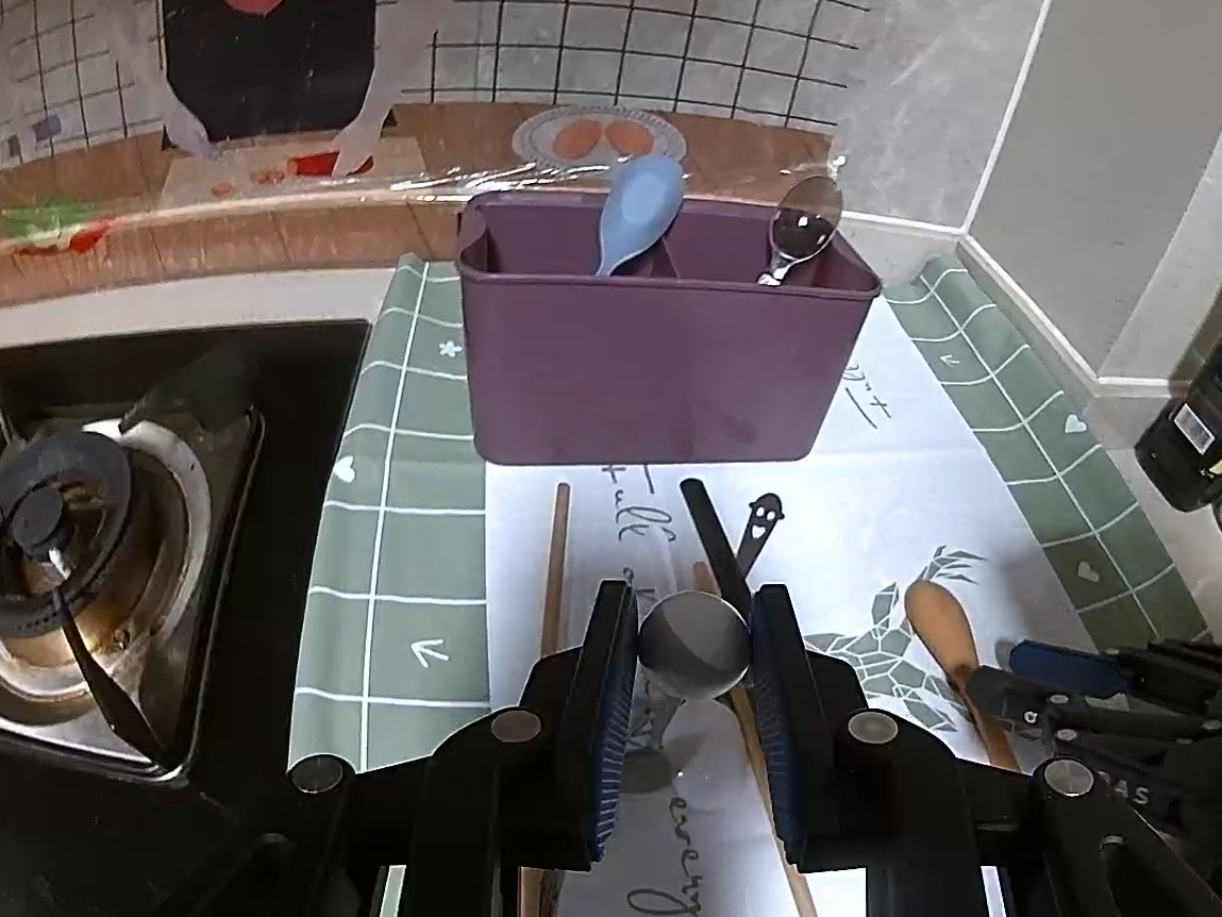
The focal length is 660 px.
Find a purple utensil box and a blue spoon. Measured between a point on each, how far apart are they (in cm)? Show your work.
Purple utensil box: at (666, 339), depth ≈ 28.1 cm
Blue spoon: at (639, 212), depth ≈ 30.5 cm
Gap in the image plane ≈ 6.8 cm
Depth gap = 30.5 − 28.1 = 2.4 cm
Total distance = √(gap in the image plane² + depth gap²) = √(6.8² + 2.4²) = 7.2 cm
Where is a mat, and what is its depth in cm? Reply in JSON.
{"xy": [389, 552], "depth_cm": 26.5}
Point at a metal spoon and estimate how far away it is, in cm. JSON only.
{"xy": [798, 230], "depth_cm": 32.7}
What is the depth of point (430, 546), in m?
0.273
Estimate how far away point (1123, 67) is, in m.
0.321
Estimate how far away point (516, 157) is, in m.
0.407
